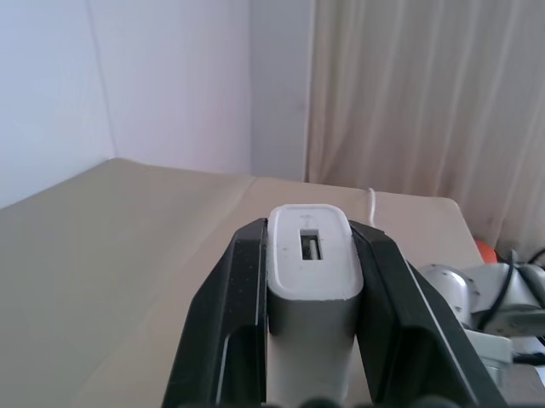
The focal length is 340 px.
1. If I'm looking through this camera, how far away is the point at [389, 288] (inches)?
I'd estimate 2.5 in.
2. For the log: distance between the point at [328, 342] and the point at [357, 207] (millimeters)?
Roughly 569 mm.
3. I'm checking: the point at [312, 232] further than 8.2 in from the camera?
No
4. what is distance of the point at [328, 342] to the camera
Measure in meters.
I'd say 0.076 m.
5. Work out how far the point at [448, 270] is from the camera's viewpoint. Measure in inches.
Roughly 11.8 in.
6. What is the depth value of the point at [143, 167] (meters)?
Depth: 0.793 m.
